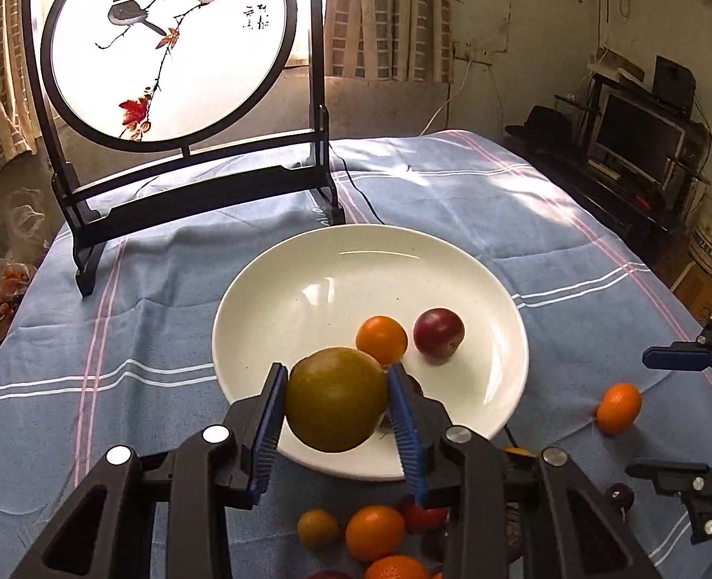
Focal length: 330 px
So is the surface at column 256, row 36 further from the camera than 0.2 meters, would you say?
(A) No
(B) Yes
(B) Yes
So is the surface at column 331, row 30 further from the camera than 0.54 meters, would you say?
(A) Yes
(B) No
(A) Yes
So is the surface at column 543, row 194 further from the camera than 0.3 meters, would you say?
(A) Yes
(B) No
(A) Yes
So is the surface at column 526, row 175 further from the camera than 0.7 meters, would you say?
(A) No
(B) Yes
(A) No
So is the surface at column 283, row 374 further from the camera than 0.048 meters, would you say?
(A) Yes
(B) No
(A) Yes
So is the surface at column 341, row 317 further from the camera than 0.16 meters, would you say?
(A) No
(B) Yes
(B) Yes
